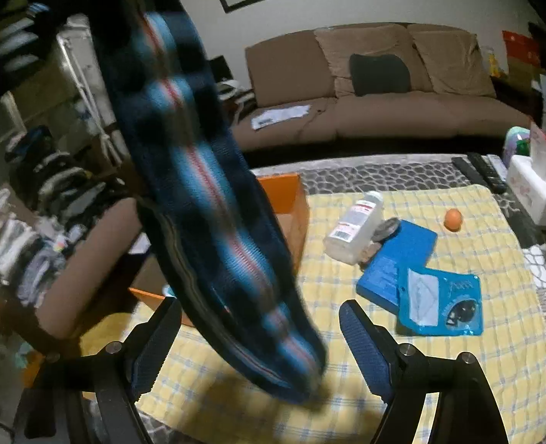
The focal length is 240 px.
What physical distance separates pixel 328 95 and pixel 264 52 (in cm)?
57.6

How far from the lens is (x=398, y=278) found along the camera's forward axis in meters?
0.28

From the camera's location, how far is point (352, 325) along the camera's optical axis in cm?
9.4

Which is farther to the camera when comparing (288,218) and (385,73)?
(385,73)

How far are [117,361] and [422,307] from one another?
1.084ft

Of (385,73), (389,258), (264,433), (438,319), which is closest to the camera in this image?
(264,433)

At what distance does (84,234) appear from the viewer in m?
0.74

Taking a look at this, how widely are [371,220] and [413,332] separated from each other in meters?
0.21

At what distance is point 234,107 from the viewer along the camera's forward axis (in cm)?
135.4

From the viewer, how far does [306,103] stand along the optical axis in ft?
4.31

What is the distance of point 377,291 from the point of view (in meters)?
0.29

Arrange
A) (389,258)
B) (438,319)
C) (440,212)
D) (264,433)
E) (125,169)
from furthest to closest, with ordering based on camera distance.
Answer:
(125,169)
(440,212)
(389,258)
(438,319)
(264,433)

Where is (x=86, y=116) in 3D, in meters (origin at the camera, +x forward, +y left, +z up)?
(0.923, 1.043, 0.622)

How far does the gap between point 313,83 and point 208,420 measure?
1678 mm

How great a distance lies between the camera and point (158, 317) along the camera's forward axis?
0.278 ft

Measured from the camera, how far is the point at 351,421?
0.613 feet

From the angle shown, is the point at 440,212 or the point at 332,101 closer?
the point at 440,212

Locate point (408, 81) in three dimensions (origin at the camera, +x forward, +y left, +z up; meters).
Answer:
(1.056, -0.822, 0.852)

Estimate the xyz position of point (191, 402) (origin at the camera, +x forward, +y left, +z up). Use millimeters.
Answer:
(246, 112, -254)

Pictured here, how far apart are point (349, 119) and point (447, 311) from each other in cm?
98.1

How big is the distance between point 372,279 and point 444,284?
11.5cm

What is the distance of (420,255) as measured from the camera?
31.3 cm

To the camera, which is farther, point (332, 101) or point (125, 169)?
point (332, 101)
